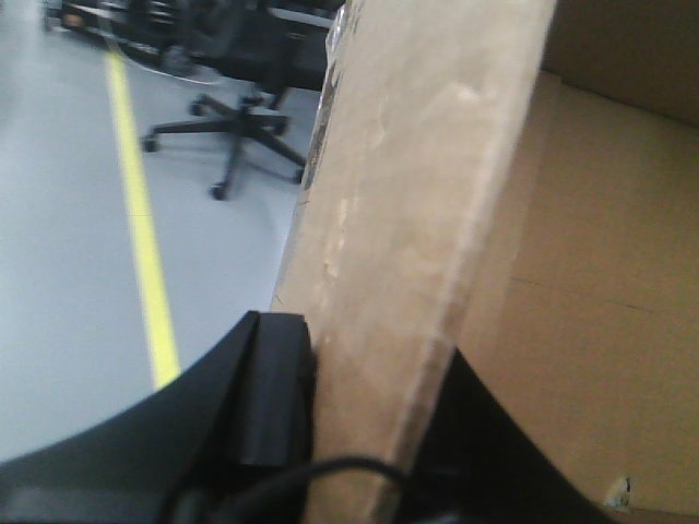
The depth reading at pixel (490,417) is 3.1 in.
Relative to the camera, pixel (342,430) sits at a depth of 3.1 in.
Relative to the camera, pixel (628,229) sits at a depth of 13.7 in.
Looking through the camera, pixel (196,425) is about 2.8 in away.
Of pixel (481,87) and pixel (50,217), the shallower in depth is pixel (481,87).
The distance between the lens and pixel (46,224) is 62.6 in.
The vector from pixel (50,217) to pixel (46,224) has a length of 1.2 in.
